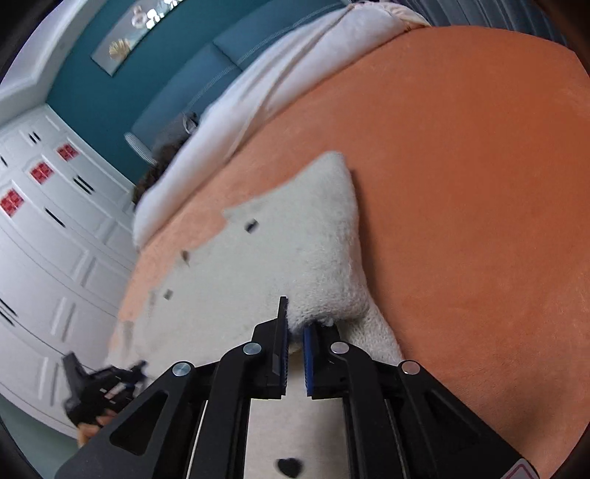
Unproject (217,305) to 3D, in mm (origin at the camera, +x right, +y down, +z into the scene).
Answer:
(-88, 61, 237)

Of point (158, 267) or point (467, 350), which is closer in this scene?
point (467, 350)

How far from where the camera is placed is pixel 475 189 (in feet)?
0.432

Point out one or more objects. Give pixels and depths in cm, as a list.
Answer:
- folded sleeve (325,243): 15.1 cm

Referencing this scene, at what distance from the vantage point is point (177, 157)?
742 mm

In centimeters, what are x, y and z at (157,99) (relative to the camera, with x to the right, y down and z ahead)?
(-99.8, -108.2, 114.2)

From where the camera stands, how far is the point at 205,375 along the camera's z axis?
7.0cm

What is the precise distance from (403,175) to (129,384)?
475 millimetres

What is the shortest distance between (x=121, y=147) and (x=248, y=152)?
64.97 inches

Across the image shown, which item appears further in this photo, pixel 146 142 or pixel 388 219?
pixel 146 142

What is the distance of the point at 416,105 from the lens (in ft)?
0.767

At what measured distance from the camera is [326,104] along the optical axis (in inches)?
17.01

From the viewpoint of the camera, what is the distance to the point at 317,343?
0.290 ft

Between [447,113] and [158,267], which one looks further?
[158,267]

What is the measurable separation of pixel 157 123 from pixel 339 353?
1.812 meters

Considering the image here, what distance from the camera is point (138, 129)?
4.045ft

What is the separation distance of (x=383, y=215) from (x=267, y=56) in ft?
3.116

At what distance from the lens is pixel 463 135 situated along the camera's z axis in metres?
0.162
